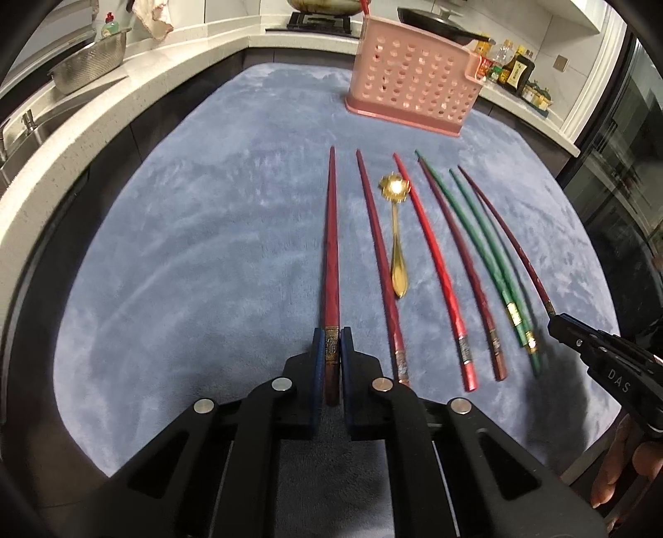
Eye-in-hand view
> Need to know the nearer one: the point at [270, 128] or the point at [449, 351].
Of the point at [270, 128] and the point at [449, 351], the one in front from the camera's view is the point at [449, 351].
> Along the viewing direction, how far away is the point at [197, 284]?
In camera coordinates, the point at [197, 284] has a depth of 15.2cm.
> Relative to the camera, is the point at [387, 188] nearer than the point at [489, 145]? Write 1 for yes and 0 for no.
1
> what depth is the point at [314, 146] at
In this image, the depth of the point at [314, 146] is roughly 24.6cm.
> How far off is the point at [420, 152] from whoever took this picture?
The point at [420, 152] appears at a camera distance of 27.6cm.
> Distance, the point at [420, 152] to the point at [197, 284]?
The 3D distance between the point at [420, 152] and the point at [197, 284] comes to 27.8cm.
